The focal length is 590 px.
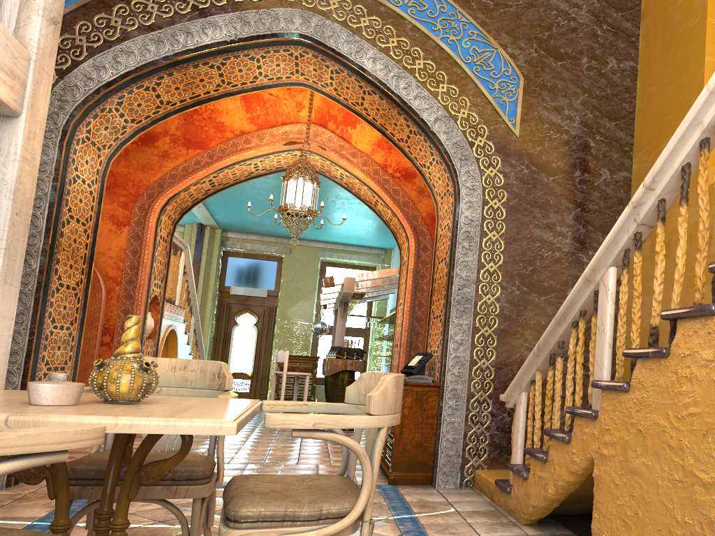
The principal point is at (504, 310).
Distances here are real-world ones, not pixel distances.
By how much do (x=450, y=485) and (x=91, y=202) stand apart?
4651 millimetres

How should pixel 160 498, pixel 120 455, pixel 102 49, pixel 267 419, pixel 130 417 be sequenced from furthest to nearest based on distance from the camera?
pixel 102 49, pixel 160 498, pixel 120 455, pixel 267 419, pixel 130 417

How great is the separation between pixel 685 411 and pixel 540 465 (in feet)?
6.13

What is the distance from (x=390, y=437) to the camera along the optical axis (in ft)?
21.4

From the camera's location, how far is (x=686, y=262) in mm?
5742

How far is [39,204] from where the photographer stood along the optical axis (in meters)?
5.08

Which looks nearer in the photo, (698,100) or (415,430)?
(698,100)

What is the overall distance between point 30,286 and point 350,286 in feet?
16.7

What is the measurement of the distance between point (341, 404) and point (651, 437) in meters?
1.59

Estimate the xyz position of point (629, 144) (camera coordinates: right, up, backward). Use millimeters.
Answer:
(1477, 1957, -6988)

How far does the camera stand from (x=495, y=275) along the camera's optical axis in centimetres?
637

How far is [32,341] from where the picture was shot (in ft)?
16.7

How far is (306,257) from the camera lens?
643 inches

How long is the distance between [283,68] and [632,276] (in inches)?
177

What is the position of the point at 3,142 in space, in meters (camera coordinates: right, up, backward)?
(-2.79, 0.94, -3.32)

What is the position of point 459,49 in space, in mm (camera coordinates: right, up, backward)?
(-493, 2828, -6431)

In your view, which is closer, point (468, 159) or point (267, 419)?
point (267, 419)

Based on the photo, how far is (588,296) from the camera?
4.09 m

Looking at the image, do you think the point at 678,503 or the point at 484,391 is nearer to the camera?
the point at 678,503

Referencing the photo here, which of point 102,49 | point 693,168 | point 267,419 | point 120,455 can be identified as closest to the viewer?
point 267,419

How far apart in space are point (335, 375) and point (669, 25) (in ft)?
24.1

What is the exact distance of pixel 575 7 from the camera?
690cm

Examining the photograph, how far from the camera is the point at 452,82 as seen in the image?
6.38 metres
